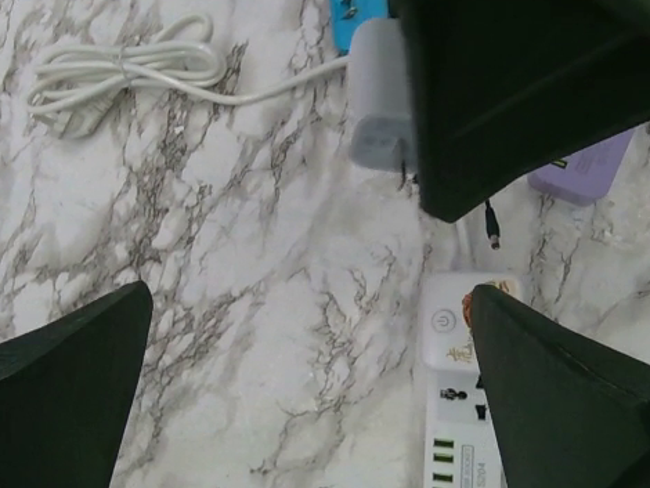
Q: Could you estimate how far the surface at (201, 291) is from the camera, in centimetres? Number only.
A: 43.6
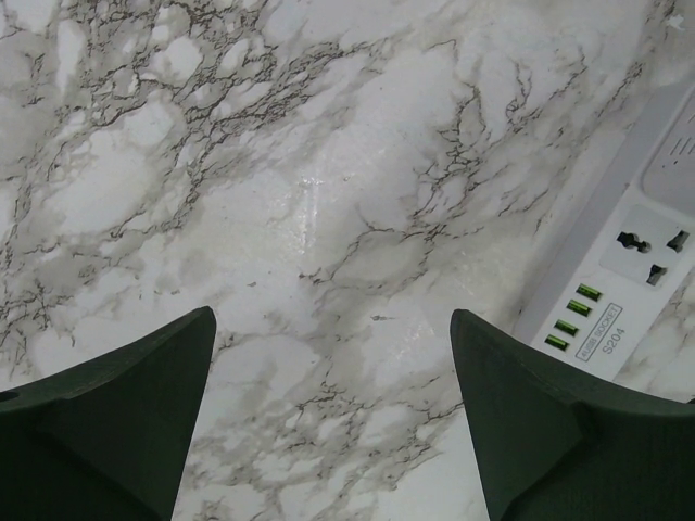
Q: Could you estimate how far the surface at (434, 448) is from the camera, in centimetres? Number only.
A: 28.4
